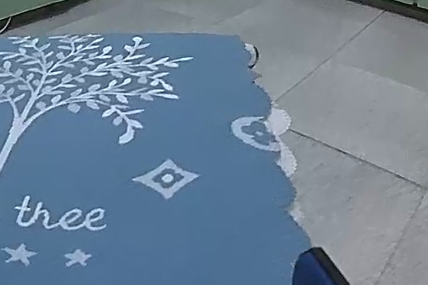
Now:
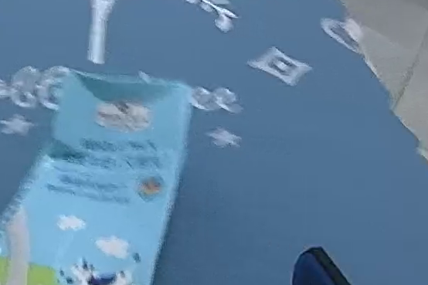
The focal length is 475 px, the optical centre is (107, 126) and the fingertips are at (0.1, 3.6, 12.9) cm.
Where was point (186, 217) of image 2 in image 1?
out of view
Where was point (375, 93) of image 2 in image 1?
[272, 193]
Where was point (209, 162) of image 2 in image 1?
[53, 282]
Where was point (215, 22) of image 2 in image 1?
[119, 136]
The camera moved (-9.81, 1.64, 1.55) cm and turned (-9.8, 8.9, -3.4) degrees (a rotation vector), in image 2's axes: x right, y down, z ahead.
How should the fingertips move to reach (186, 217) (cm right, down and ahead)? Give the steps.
Match in image 1: out of view, so can't triangulate
Depth by eye ≈ 16.4 cm
Right of the camera = (x - centre x) · depth / focal length = (186 - 107) · 16.4 / 475 = 2.7 cm
Down from the camera = (y - centre y) · depth / focal length = (217 - 126) · 16.4 / 475 = 3.1 cm
Offset = (right, down, depth) - fingertips = (2.7, 3.1, 16.4) - (0.1, 3.6, 12.9) = (2.6, -0.5, 3.5) cm
Between the fingers? no
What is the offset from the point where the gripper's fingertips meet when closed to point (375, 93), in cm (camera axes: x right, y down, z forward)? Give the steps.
Match in image 1: (272, 193)
Lens distortion: too large to triangulate
Depth by eye ≈ 22.4 cm
Right of the camera ≈ 14.3 cm
Down from the camera ≈ -1.8 cm
Offset = (right, down, depth) - fingertips = (14.3, -1.8, 22.4) - (0.1, 3.6, 12.9) = (14.2, -5.4, 9.5) cm
Between the fingers? no
